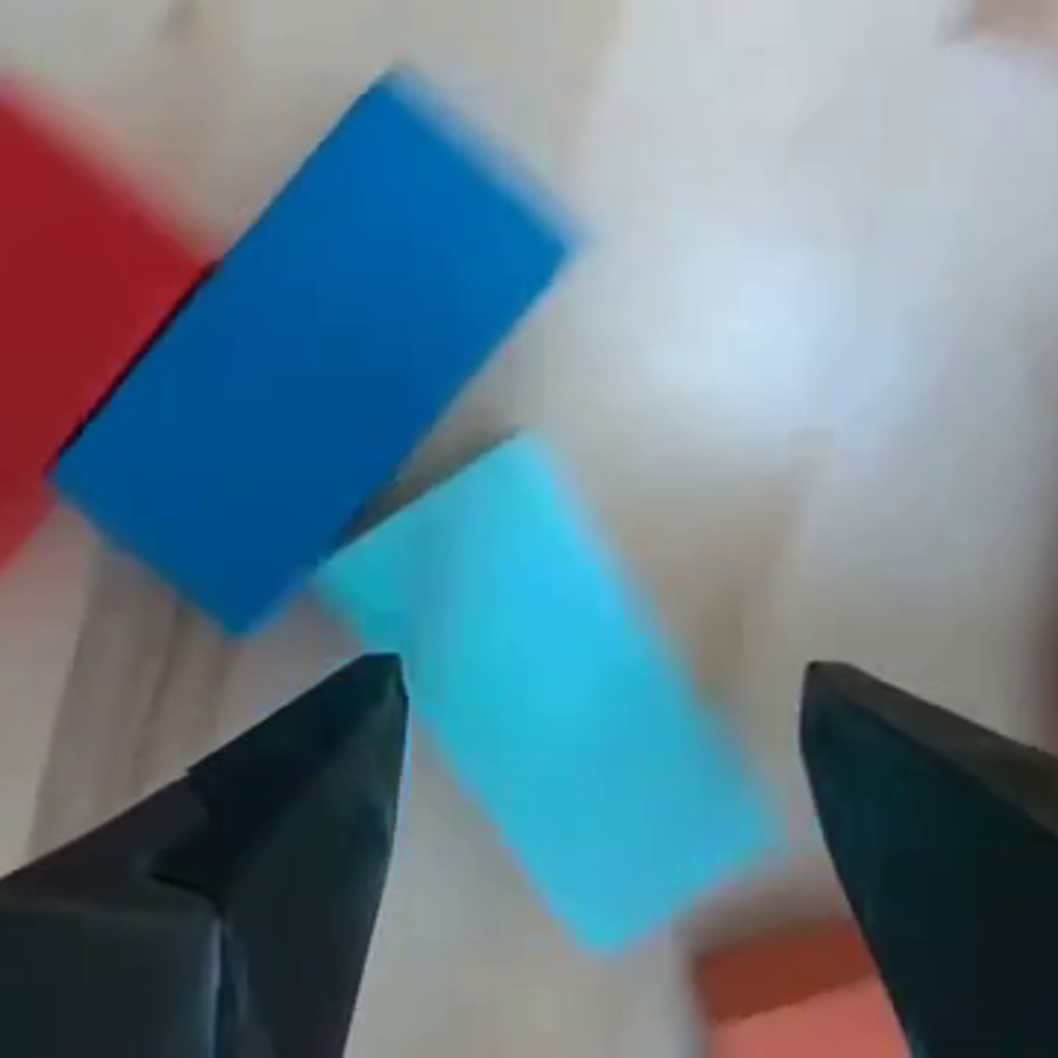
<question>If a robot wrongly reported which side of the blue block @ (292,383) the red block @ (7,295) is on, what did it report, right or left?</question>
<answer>Right.</answer>
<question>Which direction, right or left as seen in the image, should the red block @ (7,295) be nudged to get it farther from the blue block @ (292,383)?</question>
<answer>Left.</answer>
